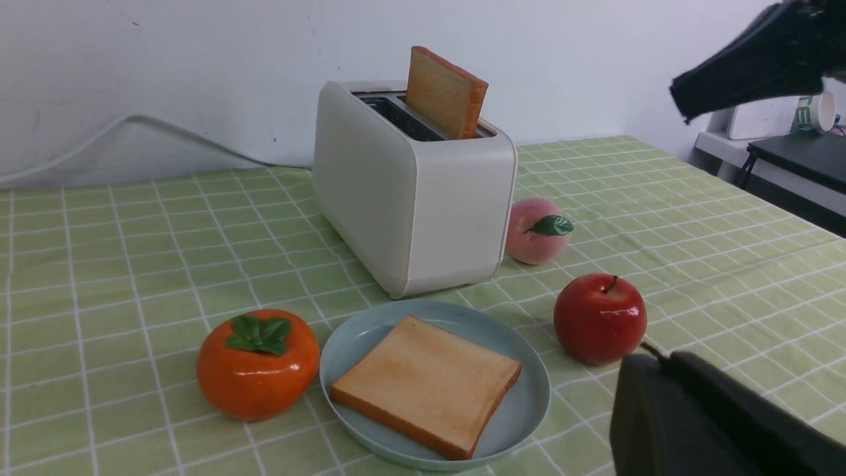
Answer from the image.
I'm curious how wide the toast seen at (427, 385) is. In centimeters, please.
about 10.8 cm
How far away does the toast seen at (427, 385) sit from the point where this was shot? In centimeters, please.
about 45.6 cm
